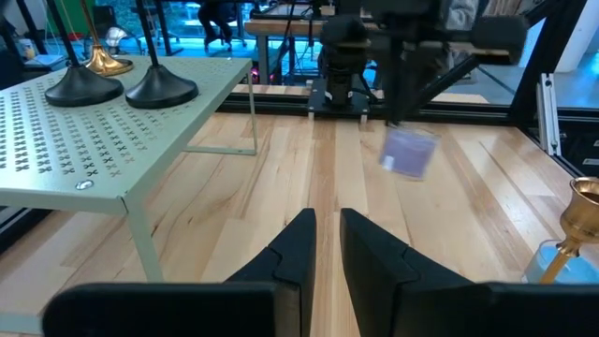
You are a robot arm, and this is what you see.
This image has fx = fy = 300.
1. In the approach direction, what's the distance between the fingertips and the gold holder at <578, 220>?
That'd be 0.055 metres.
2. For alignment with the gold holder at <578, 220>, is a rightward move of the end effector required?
yes
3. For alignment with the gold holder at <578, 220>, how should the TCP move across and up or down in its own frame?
Go 0.147 metres to the right and 0.029 metres down.
